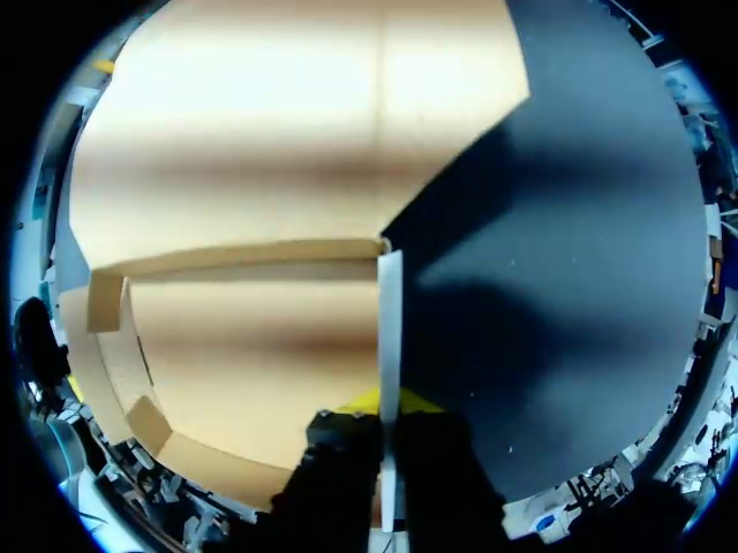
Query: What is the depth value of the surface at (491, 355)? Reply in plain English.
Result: Roughly 106 millimetres.
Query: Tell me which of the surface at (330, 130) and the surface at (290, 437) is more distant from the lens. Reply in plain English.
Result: Farther: the surface at (290, 437)
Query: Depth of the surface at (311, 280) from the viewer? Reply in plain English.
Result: 97 millimetres, roughly.
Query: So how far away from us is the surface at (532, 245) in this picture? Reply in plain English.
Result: 95 millimetres from the camera.
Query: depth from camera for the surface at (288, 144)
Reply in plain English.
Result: Looks like 85 millimetres.
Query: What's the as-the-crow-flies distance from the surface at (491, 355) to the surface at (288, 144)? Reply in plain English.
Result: Close to 136 millimetres.
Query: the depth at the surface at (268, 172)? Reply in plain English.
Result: It's 88 millimetres away.
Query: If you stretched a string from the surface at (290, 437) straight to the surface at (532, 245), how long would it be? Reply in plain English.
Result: Approximately 166 millimetres.
